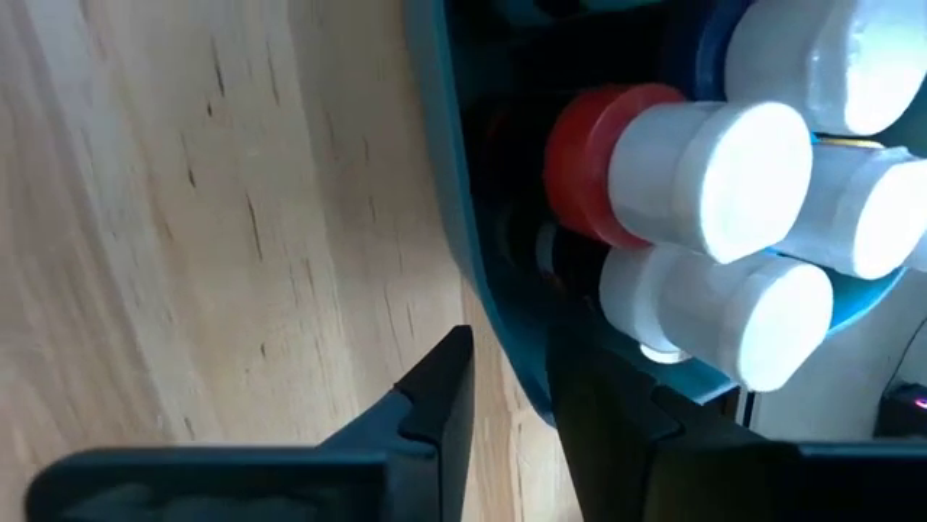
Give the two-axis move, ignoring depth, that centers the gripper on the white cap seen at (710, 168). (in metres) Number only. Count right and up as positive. [0.025, 0.044]
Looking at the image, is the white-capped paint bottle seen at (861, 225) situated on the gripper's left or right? right
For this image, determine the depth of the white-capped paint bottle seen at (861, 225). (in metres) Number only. 0.086
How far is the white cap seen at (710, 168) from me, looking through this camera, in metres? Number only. 0.069
